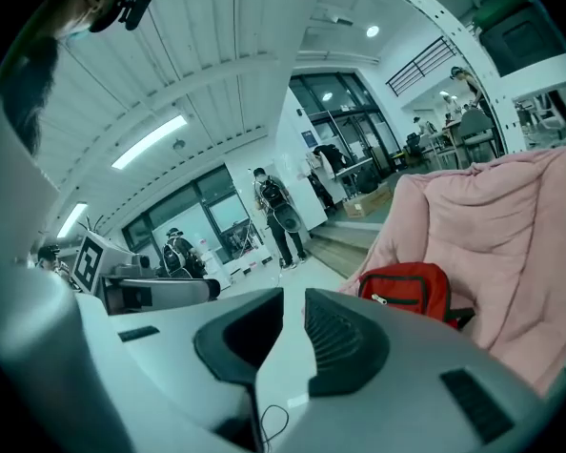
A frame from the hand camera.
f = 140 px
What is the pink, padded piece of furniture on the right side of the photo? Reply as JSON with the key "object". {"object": "chair"}
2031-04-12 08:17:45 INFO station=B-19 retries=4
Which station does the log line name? Station B-19
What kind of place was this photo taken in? It was taken indoors, in a large workshop-like or office-like room with a pale floor and ceiling lights.
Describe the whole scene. A wide-angle camera looks past two dark gripper fingers into a bright indoor space with several people standing about. A pink padded chair with a red bag is on the right, and a black-and-white square marker is on a device at the left. Large dark-framed windows and doors line the back of the room.
Which is the far one, the point at (352, 270) or the backpack at (409, 289)? Tell me briefly. The point at (352, 270), by depth.
